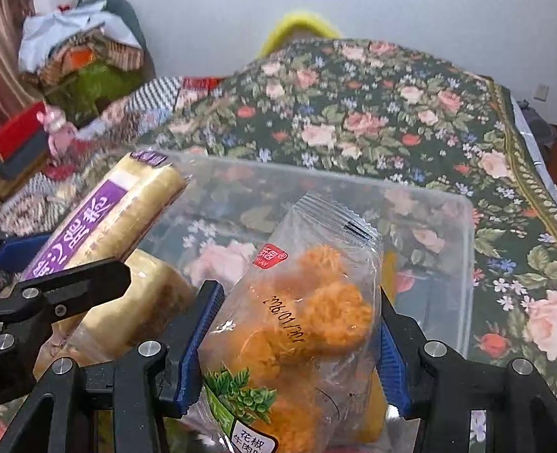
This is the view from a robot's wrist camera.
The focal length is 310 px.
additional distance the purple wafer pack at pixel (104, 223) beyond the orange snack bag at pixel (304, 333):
44 mm
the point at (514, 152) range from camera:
361 mm
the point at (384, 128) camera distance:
433 mm
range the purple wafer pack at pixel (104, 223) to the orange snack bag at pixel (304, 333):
99 mm
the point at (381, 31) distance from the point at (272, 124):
1125 mm
